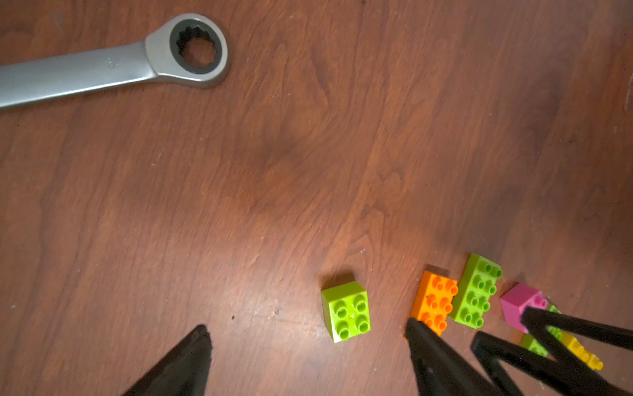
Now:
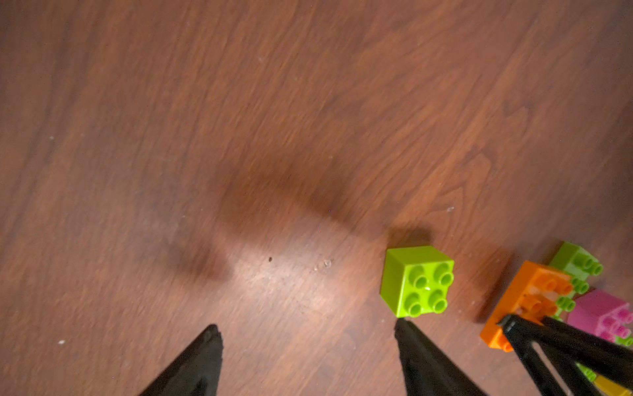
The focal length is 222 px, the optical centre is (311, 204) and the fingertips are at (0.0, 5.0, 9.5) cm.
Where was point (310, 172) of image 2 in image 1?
[250, 250]
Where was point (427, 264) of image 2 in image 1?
[345, 298]
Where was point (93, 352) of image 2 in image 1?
out of view
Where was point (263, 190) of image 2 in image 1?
[219, 270]
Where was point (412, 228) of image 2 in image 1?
[337, 271]
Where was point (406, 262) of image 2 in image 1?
[330, 300]
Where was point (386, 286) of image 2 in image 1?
[326, 320]
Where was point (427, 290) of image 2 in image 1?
[352, 318]
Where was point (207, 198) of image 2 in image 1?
[180, 284]
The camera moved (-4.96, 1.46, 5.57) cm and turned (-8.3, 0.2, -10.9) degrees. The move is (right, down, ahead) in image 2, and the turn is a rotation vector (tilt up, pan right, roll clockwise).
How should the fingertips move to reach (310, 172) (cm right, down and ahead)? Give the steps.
Same point in image 1: (250, 250)
Lens distortion: small
Without the rotation = (250, 250) rotated by (8.3, -0.2, 10.9) degrees = (246, 205)
Disparity in x = 246 - 310 = -64 px
Pixels from centre = 246 - 311 = -65 px
Depth = (focal length · move right - pixels from centre · move ahead) / disparity = (222 · (-4.96) - (-65) · 5.57) / (-64) = (-1101.12 - (-362.05)) / (-64) = -739.07 / (-64) = 11.5 cm
Right of the camera ≈ -0.1 cm
Down from the camera ≈ -1.5 cm
From the fingertips = (right, down, depth) - fingertips = (-0.1, -1.5, 11.5) - (0.0, 5.0, 9.5) = (-0.1, -6.5, 2.0) cm
Between the fingers? no
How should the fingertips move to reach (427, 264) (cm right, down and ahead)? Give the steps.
Same point in image 1: (345, 298)
Lens distortion: small
Without the rotation = (345, 298) rotated by (8.3, -0.2, 10.9) degrees = (328, 266)
Disparity in x = 328 - 427 = -99 px
Pixels from centre = 328 - 311 = 17 px
Depth = (focal length · move right - pixels from centre · move ahead) / disparity = (222 · (-4.96) - 17 · 5.57) / (-99) = (-1101.12 - 94.69) / (-99) = -1195.81 / (-99) = 12.1 cm
Right of the camera ≈ 6.4 cm
Down from the camera ≈ 3.0 cm
From the fingertips = (right, down, depth) - fingertips = (6.4, 3.0, 12.1) - (0.0, 5.0, 9.5) = (6.4, -2.0, 2.6) cm
Between the fingers? no
